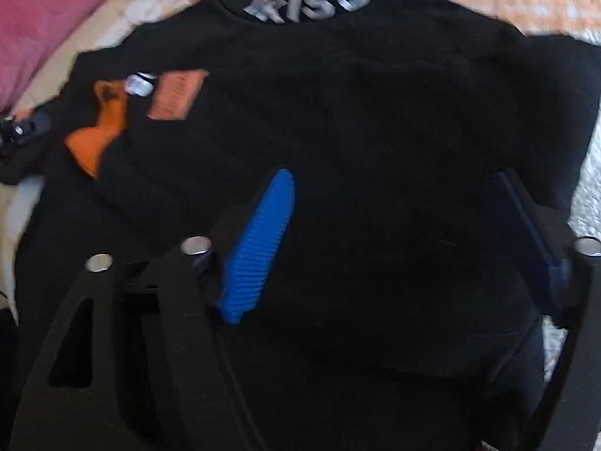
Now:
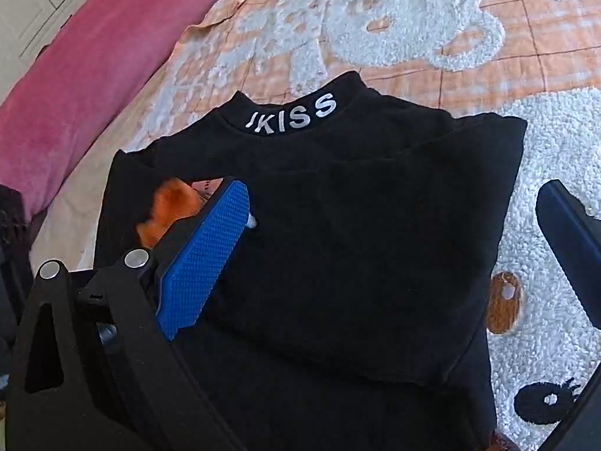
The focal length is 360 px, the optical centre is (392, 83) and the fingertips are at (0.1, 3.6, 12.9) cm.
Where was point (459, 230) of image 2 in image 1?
[528, 169]
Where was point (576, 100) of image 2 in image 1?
out of view
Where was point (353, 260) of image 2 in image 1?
[376, 189]
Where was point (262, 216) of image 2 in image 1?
[250, 118]
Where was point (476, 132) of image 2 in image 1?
[553, 51]
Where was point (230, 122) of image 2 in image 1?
[227, 6]
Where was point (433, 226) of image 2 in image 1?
[491, 159]
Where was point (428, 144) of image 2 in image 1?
[491, 54]
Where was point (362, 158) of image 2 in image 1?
[397, 60]
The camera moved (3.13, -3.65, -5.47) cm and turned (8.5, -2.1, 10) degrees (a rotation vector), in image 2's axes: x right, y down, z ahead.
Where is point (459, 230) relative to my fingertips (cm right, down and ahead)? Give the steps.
In image 1: (528, 169)
Lens distortion: small
Corrected for the turn = (528, 169) rotated by (-8.5, 2.1, -10) degrees = (568, 201)
Disparity in x = 568 − 459 = 109 px
Pixels from centre = 568 − 392 = 176 px
Depth = (focal length × move right − pixels from centre × move ahead) / disparity = (360 × 3.13 − 176 × (-5.47)) / 109 = (1126.8 − (-962.72)) / 109 = 2089.52 / 109 = 19.2 cm
Right of the camera ≈ 3.9 cm
Down from the camera ≈ 8.4 cm
From the fingertips = (right, down, depth) − fingertips = (3.9, 8.4, 19.2) − (0.1, 3.6, 12.9) = (3.8, 4.8, 6.3) cm
Between the fingers? no
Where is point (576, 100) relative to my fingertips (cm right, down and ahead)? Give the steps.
In image 1: out of view, so can't triangulate
Depth by eye ≈ 23.0 cm
Right of the camera ≈ 12.9 cm
Down from the camera ≈ 1.2 cm
From the fingertips = (right, down, depth) − fingertips = (12.9, 1.2, 23.0) − (0.1, 3.6, 12.9) = (12.8, -2.4, 10.1) cm
Between the fingers? no
